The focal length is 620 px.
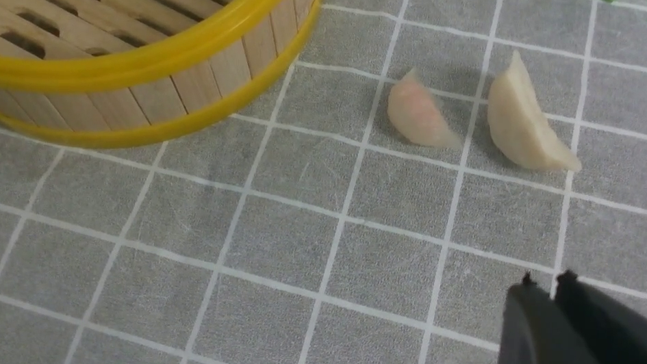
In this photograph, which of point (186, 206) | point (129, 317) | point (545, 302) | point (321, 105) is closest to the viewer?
point (545, 302)

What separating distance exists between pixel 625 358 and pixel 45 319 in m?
0.255

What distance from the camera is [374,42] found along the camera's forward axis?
0.335 m

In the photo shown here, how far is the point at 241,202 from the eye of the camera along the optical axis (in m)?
0.299

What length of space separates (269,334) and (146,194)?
93 millimetres

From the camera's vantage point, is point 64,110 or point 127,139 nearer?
point 64,110

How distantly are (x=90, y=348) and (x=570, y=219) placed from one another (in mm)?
225

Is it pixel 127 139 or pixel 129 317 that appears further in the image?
pixel 127 139

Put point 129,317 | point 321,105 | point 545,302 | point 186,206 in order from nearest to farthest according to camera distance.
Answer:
point 545,302 < point 129,317 < point 186,206 < point 321,105

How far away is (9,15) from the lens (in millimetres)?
309

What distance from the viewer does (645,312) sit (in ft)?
0.900

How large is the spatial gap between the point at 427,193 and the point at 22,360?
0.651 ft

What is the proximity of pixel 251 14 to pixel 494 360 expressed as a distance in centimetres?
18.2

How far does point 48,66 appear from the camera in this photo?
0.254 metres

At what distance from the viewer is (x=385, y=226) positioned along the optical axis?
0.293 metres

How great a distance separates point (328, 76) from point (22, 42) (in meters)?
0.155

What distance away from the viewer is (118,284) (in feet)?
0.928

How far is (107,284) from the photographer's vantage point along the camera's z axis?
0.283 meters

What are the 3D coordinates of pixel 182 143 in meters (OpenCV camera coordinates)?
(-0.072, -0.020, 0.314)

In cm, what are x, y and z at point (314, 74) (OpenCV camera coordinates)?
(-0.5, -5.7, 33.0)

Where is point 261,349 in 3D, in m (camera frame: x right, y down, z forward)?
(-0.027, 0.073, 0.270)

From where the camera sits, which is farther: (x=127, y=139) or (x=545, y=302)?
(x=127, y=139)

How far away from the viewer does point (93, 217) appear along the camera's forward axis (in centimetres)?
29.7
